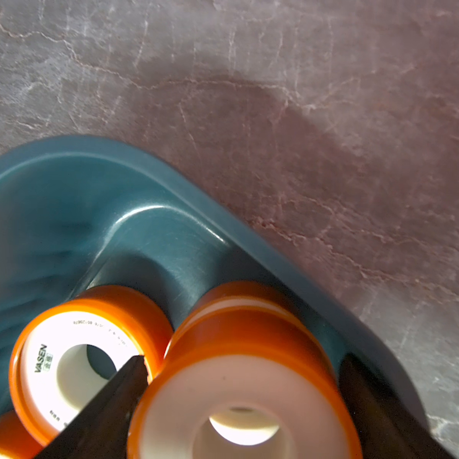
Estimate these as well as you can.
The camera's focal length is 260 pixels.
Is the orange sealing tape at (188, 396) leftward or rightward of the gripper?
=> left
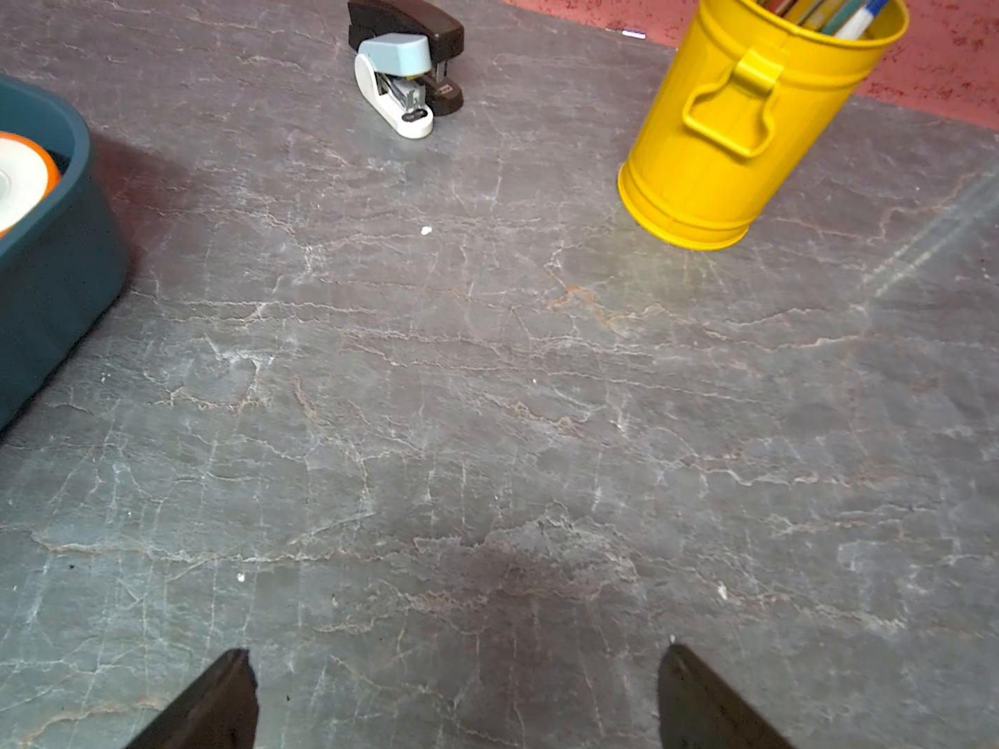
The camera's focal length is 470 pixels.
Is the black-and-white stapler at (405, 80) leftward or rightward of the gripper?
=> left
